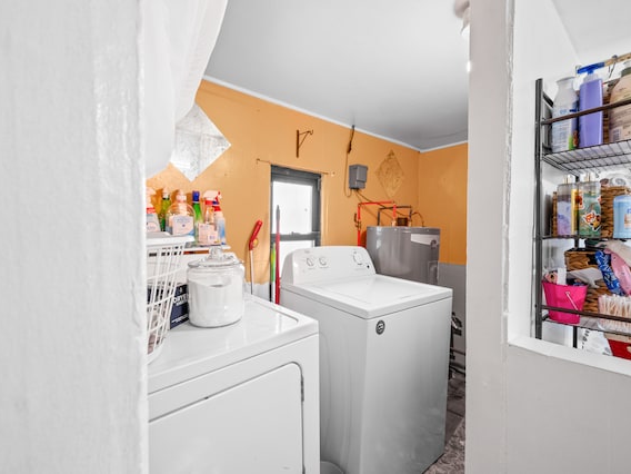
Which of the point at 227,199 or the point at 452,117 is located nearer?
the point at 227,199

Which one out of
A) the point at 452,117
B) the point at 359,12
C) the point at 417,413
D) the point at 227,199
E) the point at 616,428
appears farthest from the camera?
the point at 452,117

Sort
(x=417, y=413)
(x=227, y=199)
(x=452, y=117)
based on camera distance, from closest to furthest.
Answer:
(x=417, y=413) → (x=227, y=199) → (x=452, y=117)

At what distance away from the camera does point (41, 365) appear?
9.2 inches

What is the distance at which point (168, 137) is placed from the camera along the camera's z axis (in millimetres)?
625

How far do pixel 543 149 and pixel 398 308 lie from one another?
3.26 ft

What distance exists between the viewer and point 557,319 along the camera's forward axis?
1.17m

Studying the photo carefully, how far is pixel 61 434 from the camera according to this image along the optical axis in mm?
238

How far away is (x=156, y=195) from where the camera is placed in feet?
6.38

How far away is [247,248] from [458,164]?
2.63m

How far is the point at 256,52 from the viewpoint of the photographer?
1.84 metres

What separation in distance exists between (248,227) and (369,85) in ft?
4.74

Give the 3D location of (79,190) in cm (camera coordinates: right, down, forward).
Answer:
(-20, -4, 25)

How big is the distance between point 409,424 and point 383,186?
2.42m

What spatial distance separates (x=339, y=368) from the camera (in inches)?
65.4

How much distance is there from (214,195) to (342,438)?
1.77 metres

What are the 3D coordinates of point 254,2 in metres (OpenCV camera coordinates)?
(-0.30, -1.13, 1.42)

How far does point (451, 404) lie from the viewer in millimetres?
2518

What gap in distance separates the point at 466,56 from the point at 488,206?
1.33 metres

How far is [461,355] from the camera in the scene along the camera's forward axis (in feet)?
10.2

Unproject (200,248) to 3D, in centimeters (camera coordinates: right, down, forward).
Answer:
(-77, 8, 194)

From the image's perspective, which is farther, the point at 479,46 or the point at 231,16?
the point at 231,16

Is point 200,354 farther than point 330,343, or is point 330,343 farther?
point 330,343
